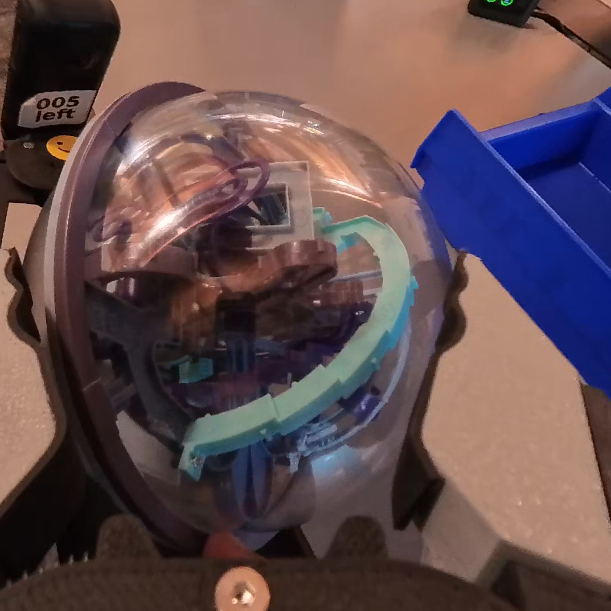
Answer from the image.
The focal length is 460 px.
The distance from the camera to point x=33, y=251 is 11.5 cm.
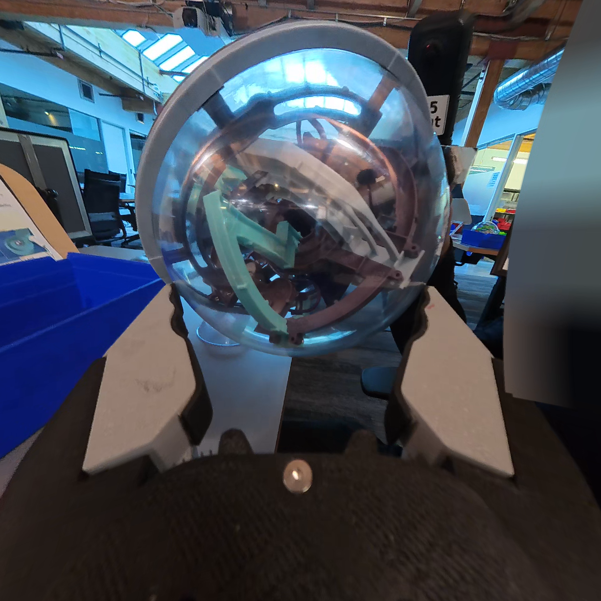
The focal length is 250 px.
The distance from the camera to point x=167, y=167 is 9.9 cm.
